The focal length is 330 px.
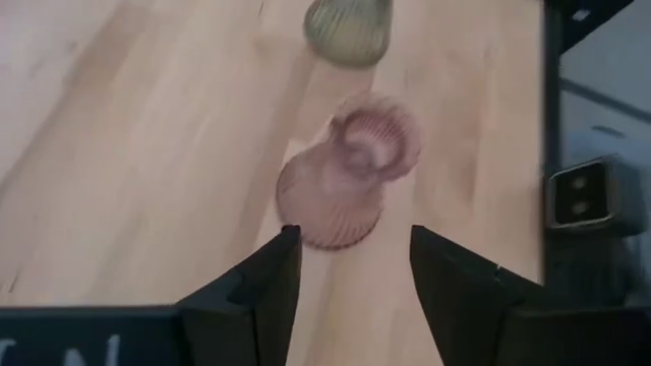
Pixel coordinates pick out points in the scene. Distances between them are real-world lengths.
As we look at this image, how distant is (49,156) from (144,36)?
10.0 cm

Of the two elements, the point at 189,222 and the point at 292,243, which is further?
the point at 189,222

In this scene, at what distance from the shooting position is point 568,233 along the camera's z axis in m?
0.226

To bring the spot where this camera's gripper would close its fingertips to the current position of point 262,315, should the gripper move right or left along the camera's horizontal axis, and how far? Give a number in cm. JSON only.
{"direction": "left", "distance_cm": 2.3}

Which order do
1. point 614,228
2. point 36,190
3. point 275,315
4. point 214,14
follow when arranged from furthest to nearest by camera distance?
point 214,14 → point 614,228 → point 36,190 → point 275,315

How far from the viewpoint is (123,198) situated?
191mm

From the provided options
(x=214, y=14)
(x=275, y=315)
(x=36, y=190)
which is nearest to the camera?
(x=275, y=315)

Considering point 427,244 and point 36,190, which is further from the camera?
point 36,190

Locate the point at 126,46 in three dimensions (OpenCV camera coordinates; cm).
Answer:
(-13.6, -9.5, 22.0)

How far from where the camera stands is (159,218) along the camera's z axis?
0.192m

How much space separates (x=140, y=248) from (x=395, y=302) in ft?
0.506

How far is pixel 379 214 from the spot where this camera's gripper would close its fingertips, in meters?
0.112

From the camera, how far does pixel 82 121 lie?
0.199 metres

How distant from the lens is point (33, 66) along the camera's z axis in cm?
20.3

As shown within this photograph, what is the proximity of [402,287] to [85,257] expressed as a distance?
18.4 cm

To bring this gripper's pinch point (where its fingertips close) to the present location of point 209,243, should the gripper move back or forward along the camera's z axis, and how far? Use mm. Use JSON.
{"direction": "forward", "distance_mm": 84}

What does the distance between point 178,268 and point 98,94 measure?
4.86 inches

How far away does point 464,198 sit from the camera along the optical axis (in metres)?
0.241

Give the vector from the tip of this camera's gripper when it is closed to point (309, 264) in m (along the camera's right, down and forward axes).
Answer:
(-0.022, 0.029, 0.093)

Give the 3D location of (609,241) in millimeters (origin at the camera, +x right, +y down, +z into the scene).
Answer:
(180, 35, 208)

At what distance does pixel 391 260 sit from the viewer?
21.5 centimetres

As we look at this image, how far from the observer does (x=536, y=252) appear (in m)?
0.240

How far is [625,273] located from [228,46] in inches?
12.05

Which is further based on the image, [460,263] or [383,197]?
[383,197]

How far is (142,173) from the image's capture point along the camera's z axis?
0.648 feet

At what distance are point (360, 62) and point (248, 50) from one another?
0.085m

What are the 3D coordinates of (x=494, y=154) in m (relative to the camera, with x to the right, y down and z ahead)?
(0.132, -0.026, 0.259)
